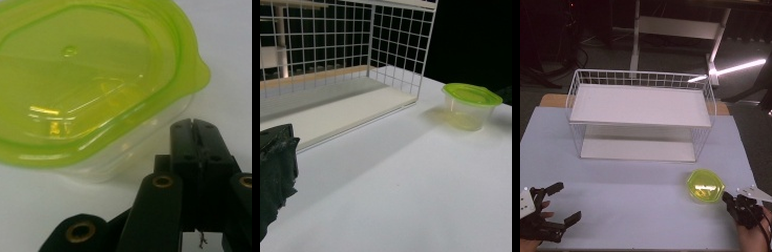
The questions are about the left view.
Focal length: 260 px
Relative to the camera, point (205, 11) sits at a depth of 0.21 m.
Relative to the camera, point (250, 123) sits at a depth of 0.15 m.
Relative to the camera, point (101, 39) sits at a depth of 0.19 m.
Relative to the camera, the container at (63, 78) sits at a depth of 0.18 m.
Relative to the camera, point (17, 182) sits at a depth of 0.15 m.
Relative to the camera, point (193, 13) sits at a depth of 0.21 m.
